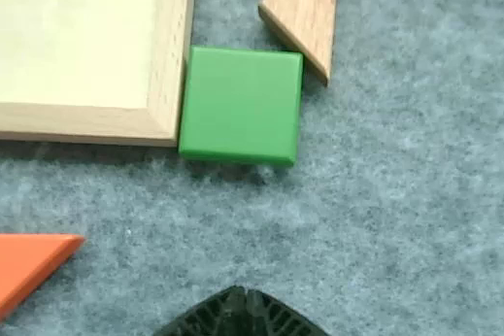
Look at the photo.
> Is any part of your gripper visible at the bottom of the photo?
Yes, the dark tip of the gripper is visible at the bottom edge.
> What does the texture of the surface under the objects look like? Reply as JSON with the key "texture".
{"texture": "mottled, felt-like"}
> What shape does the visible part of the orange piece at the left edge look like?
The visible part looks like a triangle with a pointed corner facing right.
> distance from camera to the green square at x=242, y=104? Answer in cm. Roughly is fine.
approx. 13 cm
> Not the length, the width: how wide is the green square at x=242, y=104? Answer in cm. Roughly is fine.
approx. 4 cm
